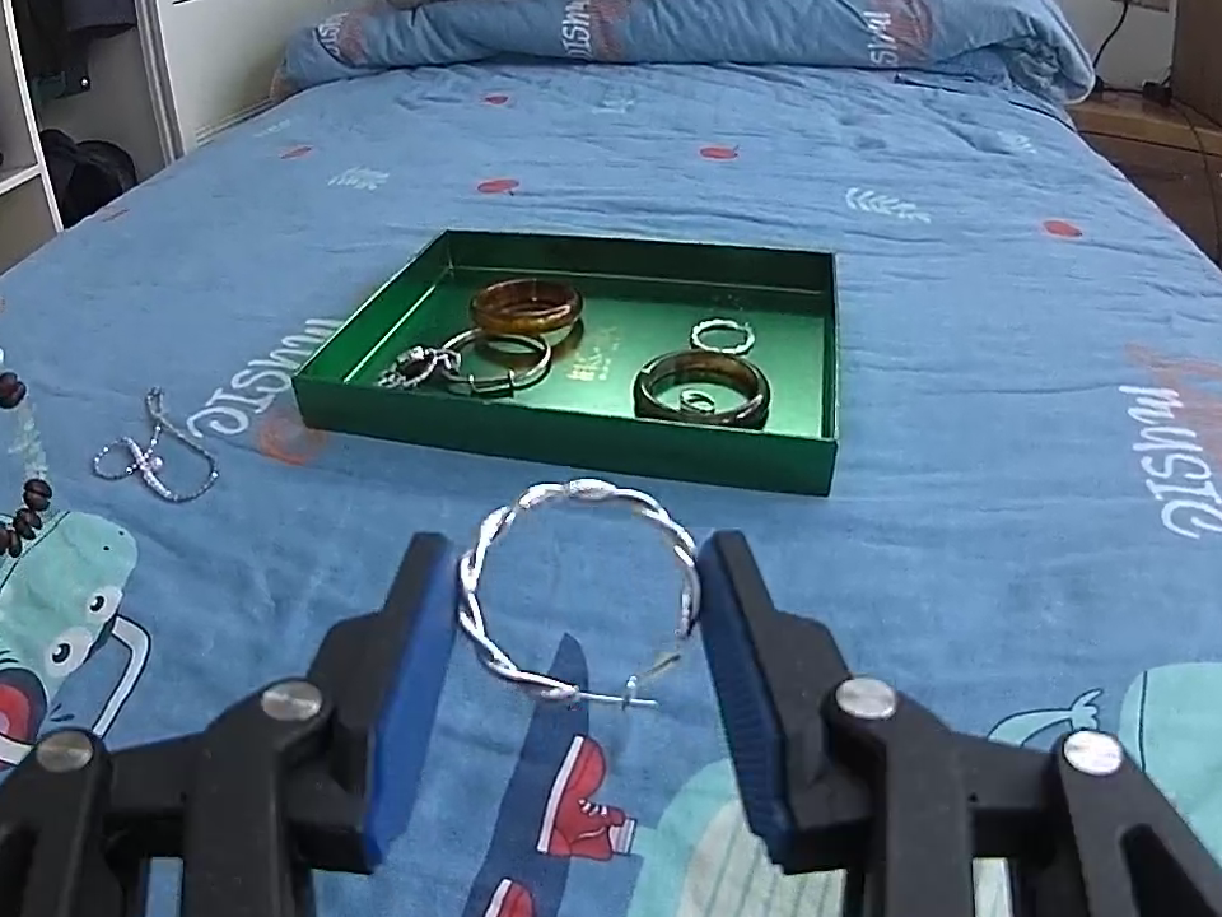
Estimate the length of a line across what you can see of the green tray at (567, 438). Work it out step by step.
Actual size ≈ 31.1 cm
Edges: (328, 340), (836, 374)
Apparent size = √((836 − 328)² + (374 − 340)²) = 509 px
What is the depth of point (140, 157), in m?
1.556
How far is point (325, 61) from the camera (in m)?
1.447
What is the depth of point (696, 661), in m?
0.286
